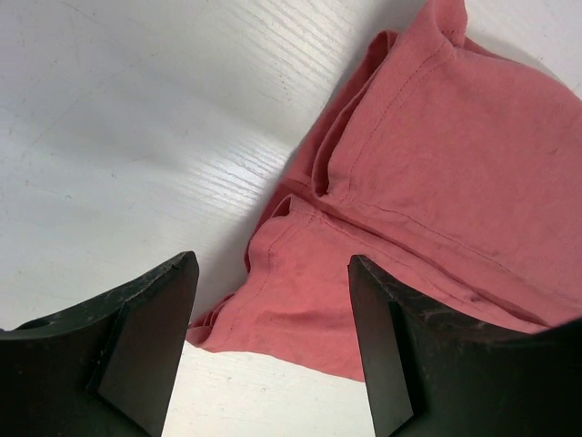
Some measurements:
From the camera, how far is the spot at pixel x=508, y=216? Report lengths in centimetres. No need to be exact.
25cm
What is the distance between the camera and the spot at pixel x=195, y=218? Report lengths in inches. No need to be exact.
8in
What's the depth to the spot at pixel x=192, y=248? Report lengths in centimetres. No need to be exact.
21cm
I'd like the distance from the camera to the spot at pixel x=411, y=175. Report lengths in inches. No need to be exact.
8in
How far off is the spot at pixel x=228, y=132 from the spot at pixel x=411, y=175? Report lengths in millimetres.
108mm
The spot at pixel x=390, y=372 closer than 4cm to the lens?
No
